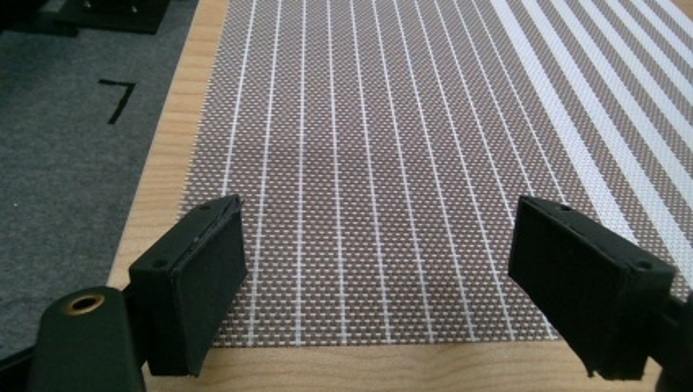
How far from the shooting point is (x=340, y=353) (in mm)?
99

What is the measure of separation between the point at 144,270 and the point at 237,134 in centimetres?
8.2

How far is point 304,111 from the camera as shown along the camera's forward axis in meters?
0.15

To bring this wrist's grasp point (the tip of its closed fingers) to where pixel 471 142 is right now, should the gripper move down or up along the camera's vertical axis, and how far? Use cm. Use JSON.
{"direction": "up", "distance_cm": 3.0}

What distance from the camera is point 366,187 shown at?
5.11 inches

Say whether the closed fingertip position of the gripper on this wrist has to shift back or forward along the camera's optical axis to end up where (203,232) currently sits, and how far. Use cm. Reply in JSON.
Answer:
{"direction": "back", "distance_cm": 4.0}

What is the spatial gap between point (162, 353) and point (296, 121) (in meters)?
0.10

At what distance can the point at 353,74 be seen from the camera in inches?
6.39

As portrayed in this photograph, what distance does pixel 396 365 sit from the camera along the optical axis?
0.324 feet

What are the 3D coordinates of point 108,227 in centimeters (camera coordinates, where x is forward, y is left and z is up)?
(76.9, 52.0, -6.9)

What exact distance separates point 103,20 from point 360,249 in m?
1.41

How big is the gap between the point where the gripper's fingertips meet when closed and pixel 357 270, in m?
0.02

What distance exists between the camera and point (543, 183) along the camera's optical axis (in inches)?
5.58

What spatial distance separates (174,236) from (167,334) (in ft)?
0.06

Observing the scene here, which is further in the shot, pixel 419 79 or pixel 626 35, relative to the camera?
pixel 626 35

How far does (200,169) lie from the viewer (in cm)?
12.5

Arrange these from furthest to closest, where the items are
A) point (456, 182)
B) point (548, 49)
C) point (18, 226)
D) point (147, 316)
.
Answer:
point (18, 226) → point (548, 49) → point (456, 182) → point (147, 316)

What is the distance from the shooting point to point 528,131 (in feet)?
0.52

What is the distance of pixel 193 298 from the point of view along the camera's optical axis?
2.64 inches

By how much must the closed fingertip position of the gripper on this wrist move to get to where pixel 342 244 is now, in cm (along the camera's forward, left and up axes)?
(0.3, 1.1, -0.8)

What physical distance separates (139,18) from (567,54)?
4.448ft

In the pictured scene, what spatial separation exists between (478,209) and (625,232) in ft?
0.19

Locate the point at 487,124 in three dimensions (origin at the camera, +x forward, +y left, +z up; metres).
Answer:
(0.156, -0.062, 0.031)

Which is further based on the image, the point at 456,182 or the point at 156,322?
the point at 456,182

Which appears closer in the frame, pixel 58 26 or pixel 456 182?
pixel 456 182

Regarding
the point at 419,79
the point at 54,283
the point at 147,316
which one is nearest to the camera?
the point at 147,316

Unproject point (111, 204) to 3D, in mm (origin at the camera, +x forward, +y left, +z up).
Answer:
(799, 532, -20)
